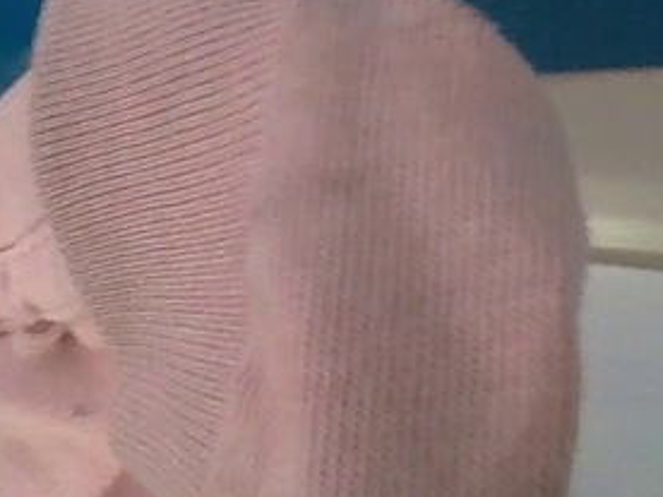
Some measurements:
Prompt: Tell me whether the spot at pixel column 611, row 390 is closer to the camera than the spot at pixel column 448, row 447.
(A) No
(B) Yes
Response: A

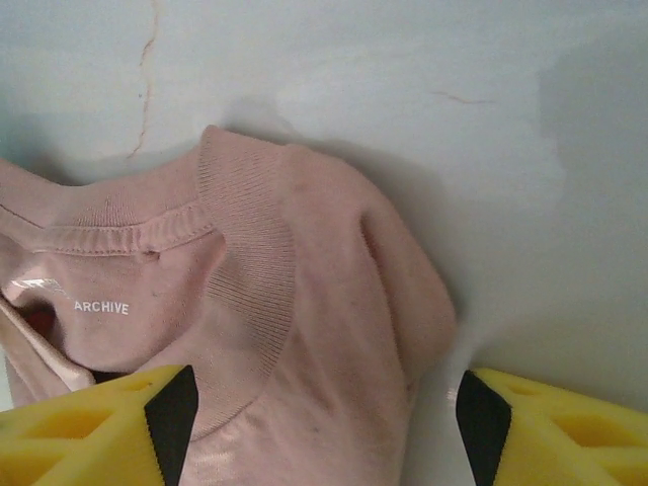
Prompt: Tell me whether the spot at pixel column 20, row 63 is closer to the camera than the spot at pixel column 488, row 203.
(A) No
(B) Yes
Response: A

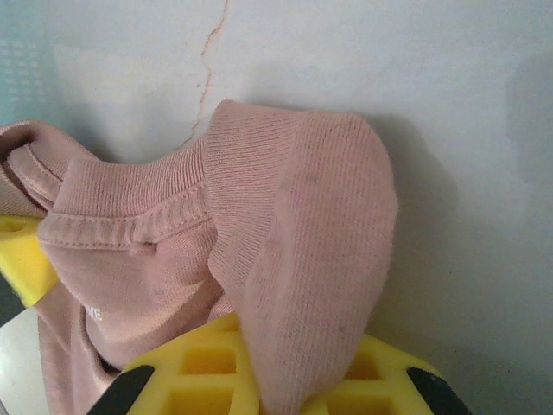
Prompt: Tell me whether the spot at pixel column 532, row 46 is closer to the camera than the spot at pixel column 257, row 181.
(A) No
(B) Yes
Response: B

